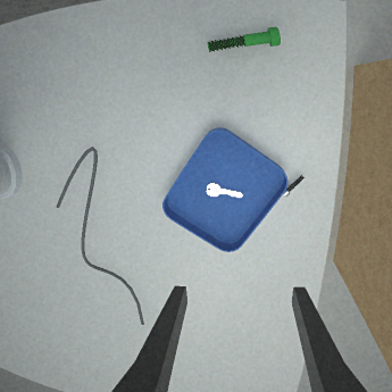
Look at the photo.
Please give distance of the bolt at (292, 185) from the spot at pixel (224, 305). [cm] 23.8
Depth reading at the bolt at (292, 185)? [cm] 37.8
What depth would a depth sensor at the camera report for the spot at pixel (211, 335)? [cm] 50.5
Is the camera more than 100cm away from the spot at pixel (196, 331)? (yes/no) No.
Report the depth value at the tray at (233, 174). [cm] 39.0
